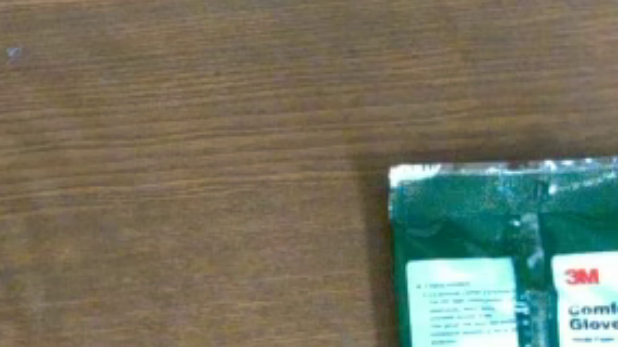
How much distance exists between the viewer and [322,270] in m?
0.341

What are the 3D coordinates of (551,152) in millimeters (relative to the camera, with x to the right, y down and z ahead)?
(119, -9, 354)

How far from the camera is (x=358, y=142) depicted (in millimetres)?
352

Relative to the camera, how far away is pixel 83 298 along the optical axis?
334mm

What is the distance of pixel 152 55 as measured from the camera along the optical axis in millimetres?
356

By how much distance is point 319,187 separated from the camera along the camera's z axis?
13.67 inches

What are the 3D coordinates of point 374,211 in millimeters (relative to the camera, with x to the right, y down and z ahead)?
(31, 19, 346)

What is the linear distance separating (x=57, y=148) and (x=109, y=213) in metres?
0.042

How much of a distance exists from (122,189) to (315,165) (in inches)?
3.77

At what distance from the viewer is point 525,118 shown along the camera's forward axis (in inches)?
14.03

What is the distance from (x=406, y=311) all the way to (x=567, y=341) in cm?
7.5

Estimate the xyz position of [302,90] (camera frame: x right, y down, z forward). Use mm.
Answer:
(-4, -41, 355)

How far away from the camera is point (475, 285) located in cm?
32.9

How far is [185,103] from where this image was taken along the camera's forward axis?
1.156 feet

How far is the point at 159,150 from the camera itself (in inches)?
13.69

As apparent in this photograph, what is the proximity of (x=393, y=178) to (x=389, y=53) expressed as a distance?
6.5cm

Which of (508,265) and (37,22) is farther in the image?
(37,22)

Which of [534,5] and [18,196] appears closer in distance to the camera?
[18,196]

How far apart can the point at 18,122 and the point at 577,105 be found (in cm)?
27.8

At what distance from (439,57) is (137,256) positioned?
17.9 cm
